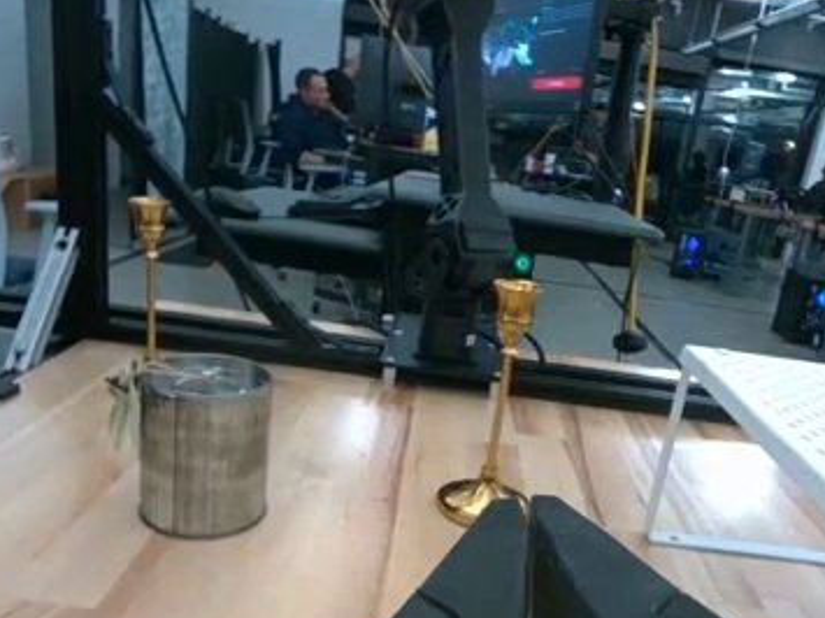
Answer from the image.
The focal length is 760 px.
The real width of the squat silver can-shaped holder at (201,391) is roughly 7.2 centimeters.
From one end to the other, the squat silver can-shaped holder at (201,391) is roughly 10.7 centimeters.
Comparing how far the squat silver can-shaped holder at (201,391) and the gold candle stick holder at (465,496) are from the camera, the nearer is the squat silver can-shaped holder.
